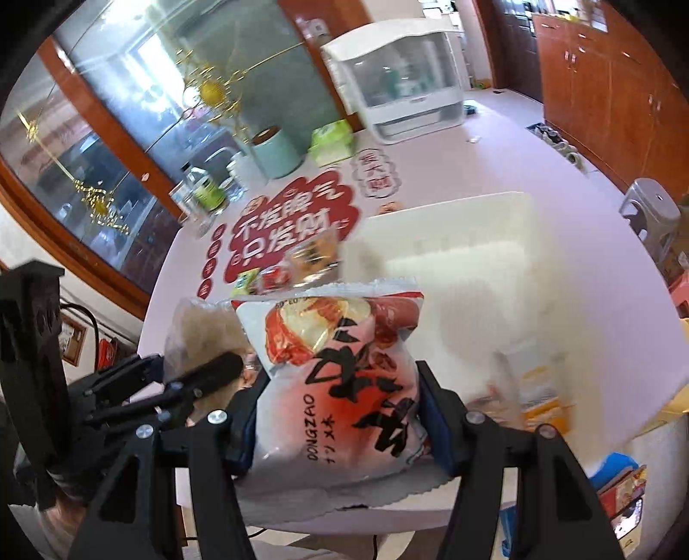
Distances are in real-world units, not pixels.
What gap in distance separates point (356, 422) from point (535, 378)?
23.7cm

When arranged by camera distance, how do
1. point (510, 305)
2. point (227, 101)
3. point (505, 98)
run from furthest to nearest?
1. point (505, 98)
2. point (227, 101)
3. point (510, 305)

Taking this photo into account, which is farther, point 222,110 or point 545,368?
point 222,110

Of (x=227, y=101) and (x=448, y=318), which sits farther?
(x=227, y=101)

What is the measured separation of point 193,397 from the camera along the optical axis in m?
0.108

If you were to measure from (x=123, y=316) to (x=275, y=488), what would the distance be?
174.3 cm

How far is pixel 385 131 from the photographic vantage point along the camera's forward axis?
1.730 feet

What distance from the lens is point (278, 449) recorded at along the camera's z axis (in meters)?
0.067

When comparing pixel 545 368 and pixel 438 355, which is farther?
pixel 438 355

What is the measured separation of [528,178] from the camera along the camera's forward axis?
35.6cm

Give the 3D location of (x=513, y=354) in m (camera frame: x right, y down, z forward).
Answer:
(0.189, 0.065, 0.247)

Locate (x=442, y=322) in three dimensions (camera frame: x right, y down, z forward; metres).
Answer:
(0.117, 0.032, 0.303)

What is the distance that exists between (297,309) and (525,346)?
270 mm

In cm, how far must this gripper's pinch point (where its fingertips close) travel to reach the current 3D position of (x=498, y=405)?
18.0

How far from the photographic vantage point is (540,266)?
0.249 meters

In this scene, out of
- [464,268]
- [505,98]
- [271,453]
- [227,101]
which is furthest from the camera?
[505,98]

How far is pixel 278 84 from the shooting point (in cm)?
54.0

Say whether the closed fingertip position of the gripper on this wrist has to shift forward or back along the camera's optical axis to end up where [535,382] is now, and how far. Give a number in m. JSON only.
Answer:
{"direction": "forward", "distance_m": 0.078}

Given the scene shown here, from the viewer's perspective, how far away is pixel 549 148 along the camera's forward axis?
1.202 ft

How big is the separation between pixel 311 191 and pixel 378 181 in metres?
0.163

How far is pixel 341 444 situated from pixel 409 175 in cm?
50.4

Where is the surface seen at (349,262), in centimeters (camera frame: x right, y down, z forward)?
(0.4, -4.1, 31.2)

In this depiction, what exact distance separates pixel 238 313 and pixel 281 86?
75.0cm

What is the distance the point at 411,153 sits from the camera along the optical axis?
0.505 m

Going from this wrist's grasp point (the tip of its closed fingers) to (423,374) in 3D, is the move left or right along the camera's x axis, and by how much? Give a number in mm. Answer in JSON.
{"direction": "right", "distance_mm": 30}

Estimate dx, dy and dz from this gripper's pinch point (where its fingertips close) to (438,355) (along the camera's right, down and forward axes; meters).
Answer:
(0.106, 0.032, 0.156)

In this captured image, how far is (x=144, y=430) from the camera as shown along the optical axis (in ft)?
0.202
